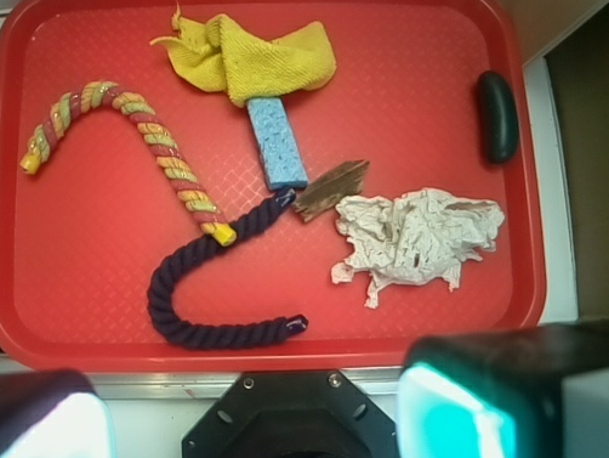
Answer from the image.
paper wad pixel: (417, 239)
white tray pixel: white tray not visible
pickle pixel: (497, 118)
